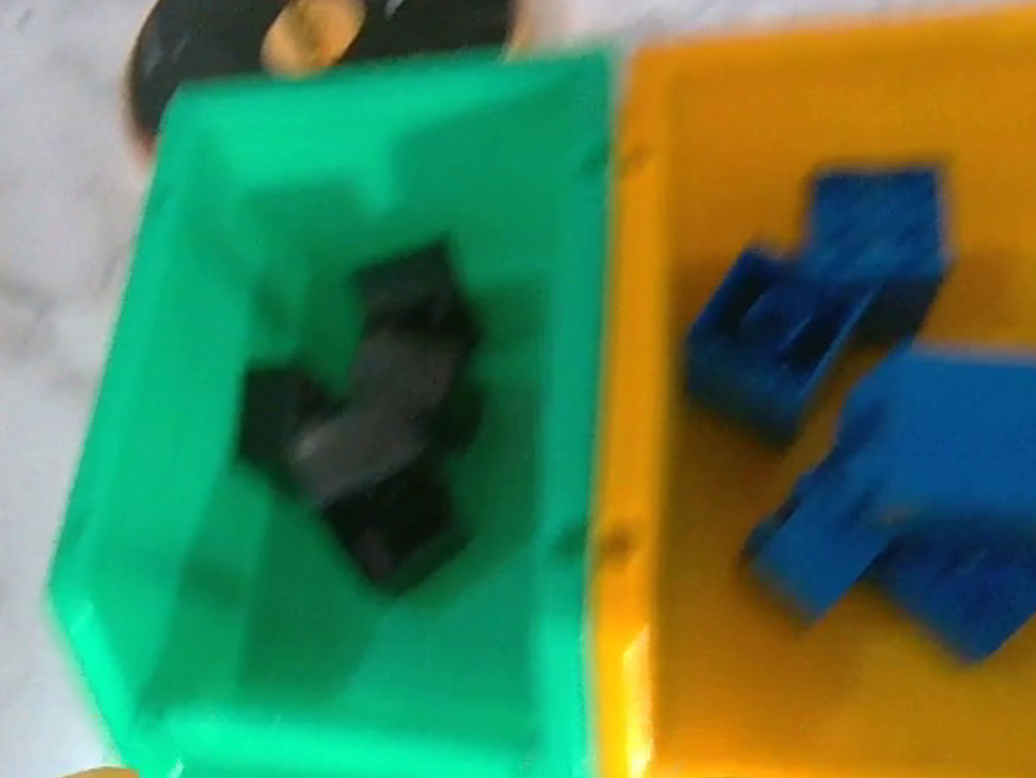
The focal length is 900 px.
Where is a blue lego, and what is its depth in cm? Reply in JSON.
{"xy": [765, 343], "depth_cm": 21.1}
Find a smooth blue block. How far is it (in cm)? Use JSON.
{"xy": [998, 443], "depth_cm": 16.8}
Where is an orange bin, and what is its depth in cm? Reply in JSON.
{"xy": [847, 708], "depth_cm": 21.6}
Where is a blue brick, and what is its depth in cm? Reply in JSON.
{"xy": [815, 546], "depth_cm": 20.0}
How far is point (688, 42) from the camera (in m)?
0.20
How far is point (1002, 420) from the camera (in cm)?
16.9
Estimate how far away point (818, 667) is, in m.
0.22
